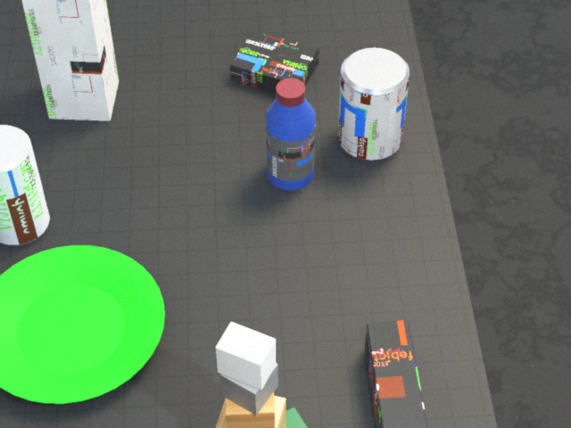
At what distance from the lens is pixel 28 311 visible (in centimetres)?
113.2

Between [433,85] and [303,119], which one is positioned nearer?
[303,119]

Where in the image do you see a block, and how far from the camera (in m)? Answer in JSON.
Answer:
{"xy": [245, 355], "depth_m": 0.879}

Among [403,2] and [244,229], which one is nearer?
[244,229]

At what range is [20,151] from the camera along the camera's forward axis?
1.113 meters

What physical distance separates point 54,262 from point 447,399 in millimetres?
423

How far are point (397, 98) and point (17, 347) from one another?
1.547ft

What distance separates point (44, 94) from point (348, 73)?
0.354 metres

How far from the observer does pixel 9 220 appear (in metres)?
1.156

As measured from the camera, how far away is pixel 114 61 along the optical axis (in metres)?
1.322

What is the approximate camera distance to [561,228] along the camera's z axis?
2.261 meters

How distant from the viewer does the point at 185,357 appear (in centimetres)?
110.1

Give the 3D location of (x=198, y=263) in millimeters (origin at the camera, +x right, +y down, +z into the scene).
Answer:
(-91, 52, 1176)

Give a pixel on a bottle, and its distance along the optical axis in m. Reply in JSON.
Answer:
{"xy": [290, 136], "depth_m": 1.176}

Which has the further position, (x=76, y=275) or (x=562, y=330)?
(x=562, y=330)

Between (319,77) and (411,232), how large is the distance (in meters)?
0.260

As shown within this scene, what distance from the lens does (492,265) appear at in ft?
7.224

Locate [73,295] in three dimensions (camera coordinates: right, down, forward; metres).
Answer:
(-0.216, 0.083, 1.145)

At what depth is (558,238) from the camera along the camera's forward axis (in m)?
2.245
